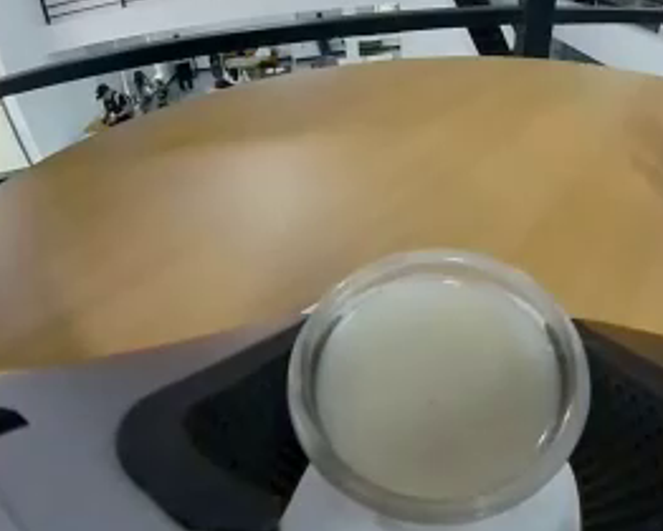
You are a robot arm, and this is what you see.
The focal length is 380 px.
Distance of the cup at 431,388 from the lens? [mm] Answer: Roughly 80 millimetres from the viewpoint.
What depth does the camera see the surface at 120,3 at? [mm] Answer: 4687 millimetres, roughly.
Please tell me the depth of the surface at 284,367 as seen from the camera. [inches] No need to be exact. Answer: It's roughly 3 inches from the lens.
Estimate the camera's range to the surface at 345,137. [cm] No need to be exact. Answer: Somewhere near 29 centimetres.
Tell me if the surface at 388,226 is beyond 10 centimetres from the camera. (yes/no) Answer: yes
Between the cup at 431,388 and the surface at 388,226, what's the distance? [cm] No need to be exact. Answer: Best guess: 15 centimetres.
